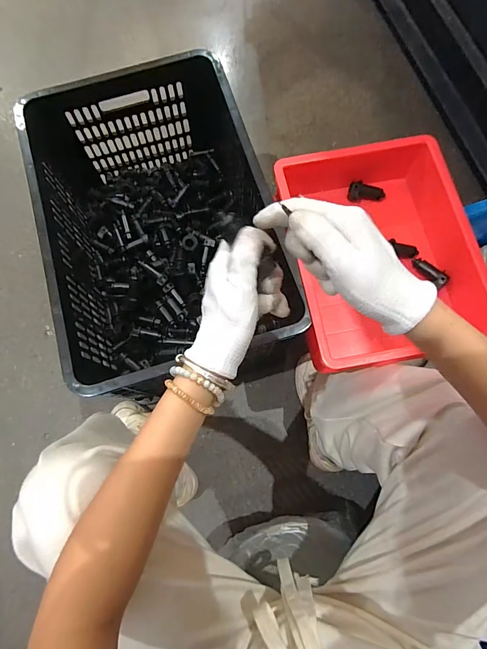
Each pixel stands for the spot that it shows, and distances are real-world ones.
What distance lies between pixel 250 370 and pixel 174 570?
1.557 feet

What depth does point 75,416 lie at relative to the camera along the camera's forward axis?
0.758 meters

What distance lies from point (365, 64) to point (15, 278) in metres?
1.117

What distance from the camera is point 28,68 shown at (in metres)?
1.013

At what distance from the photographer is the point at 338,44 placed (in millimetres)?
1060

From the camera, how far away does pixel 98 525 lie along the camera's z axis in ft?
0.847

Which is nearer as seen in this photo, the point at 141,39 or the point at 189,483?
the point at 189,483

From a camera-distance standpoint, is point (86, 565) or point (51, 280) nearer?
point (86, 565)

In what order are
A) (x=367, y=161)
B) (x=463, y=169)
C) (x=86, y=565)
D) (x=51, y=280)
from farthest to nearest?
(x=463, y=169)
(x=367, y=161)
(x=51, y=280)
(x=86, y=565)

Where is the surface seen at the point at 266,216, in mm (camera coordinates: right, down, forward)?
(17, -85, 282)

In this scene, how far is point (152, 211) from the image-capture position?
74.8 cm

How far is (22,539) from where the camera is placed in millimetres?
309

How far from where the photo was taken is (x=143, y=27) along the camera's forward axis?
1.024 metres

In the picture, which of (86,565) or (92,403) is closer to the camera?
(86,565)

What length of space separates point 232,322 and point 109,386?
292mm

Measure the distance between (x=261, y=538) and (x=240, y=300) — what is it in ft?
1.477

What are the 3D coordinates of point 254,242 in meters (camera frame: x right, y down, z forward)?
(0.008, -0.064, 0.280)

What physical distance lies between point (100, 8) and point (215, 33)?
1.100 ft

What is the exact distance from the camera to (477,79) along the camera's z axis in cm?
85.3

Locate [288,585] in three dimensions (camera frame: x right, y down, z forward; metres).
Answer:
(0.053, 0.316, 0.431)

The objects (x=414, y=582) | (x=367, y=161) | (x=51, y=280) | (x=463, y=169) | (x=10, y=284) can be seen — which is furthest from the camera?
(x=463, y=169)

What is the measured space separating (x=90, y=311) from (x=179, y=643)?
1.599 feet

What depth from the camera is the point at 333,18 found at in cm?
106.8
